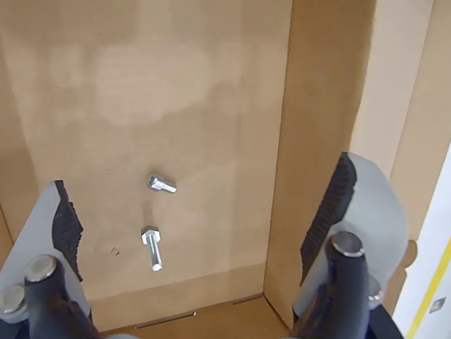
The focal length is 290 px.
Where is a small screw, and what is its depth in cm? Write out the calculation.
Position in the image: (156, 183)
Endpoints: (148, 179), (174, 192)
Size in the image = sqrt((174 - 148)^2 + (192 - 179)^2) = 29 px
Physical size: about 2.1 cm
Depth = focal length * physical size / size in the image = 290 * 2.1 / 29 = 21.0 cm
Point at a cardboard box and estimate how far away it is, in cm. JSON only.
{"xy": [217, 25], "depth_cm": 18.4}
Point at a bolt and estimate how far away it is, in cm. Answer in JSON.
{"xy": [150, 234], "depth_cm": 22.4}
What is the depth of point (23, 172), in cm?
18.5
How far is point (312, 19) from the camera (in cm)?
17.8
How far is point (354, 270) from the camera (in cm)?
7.5
